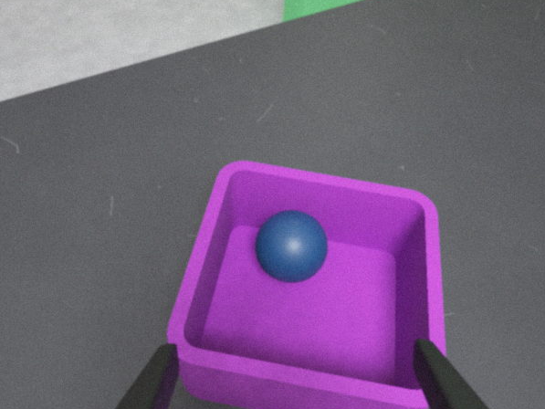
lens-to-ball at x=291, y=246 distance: 0.26m
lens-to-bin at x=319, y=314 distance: 0.28m
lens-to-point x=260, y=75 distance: 0.42m
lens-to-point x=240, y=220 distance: 0.31m
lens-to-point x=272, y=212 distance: 0.30m
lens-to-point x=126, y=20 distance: 1.76m
